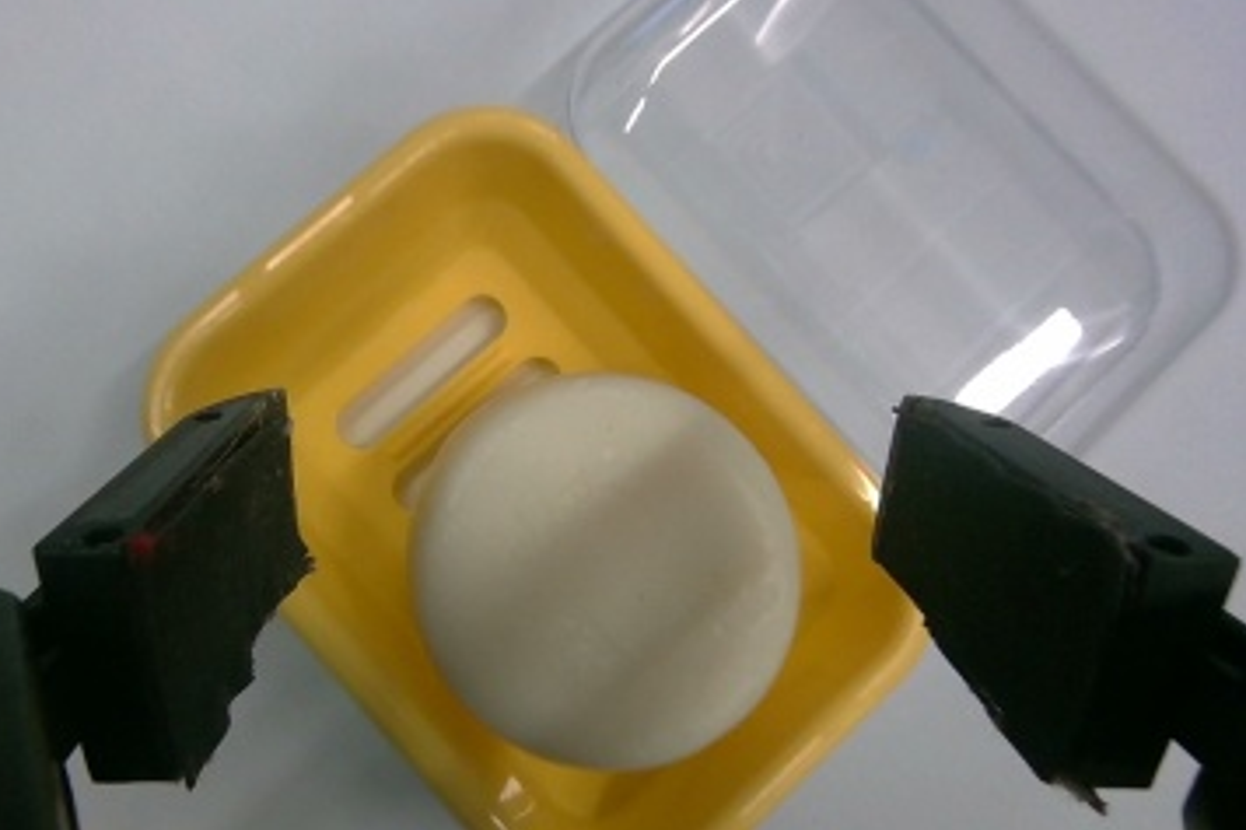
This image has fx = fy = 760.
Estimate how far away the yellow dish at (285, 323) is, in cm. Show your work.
True size ≈ 12.7 cm
Edges: (301, 229), (789, 788)
Size in pixels = √((789 - 301)² + (788 - 229)²) = 742 px
Depth = focal length × true size / size in pixels = 760 × 12.7 / 742 = 13.0 cm
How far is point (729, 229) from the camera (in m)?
0.174
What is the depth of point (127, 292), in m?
0.168
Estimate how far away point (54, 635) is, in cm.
6.4
